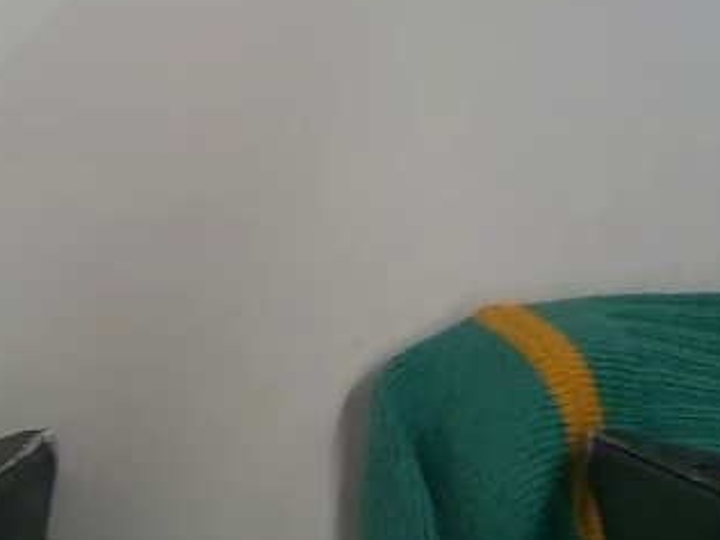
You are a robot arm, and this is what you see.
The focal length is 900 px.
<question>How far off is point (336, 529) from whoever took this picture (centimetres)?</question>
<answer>11.1</answer>
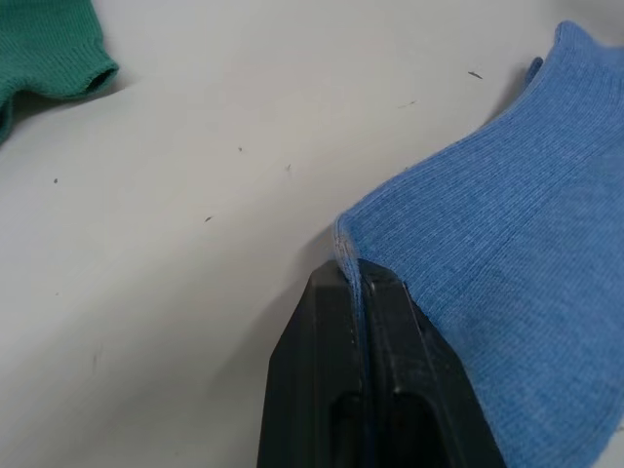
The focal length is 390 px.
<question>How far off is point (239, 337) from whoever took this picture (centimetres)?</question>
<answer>10.9</answer>
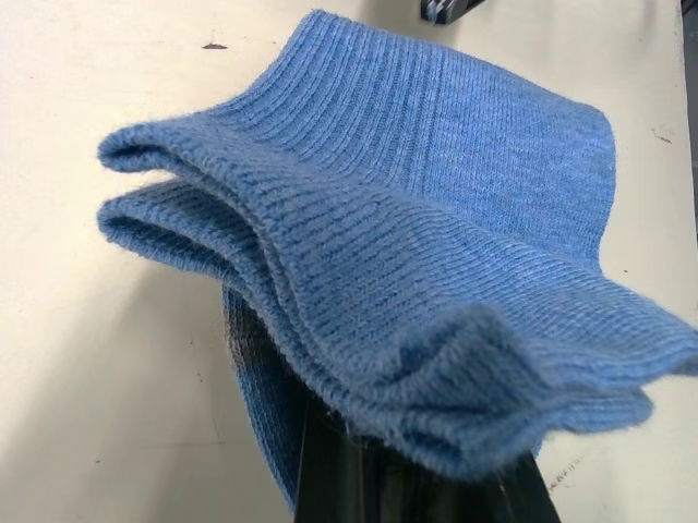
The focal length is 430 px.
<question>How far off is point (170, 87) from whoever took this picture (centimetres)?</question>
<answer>14.5</answer>
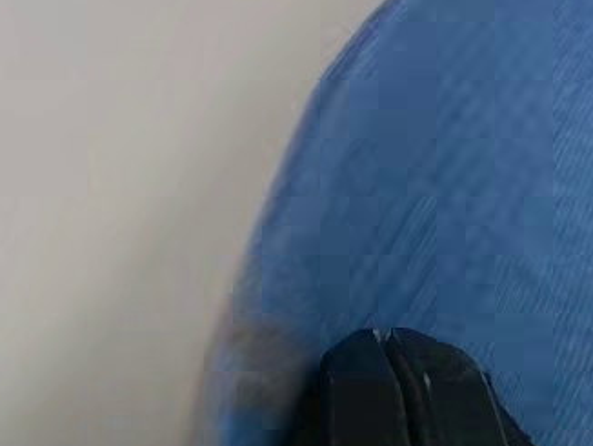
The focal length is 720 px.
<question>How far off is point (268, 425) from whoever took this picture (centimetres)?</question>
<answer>8.0</answer>
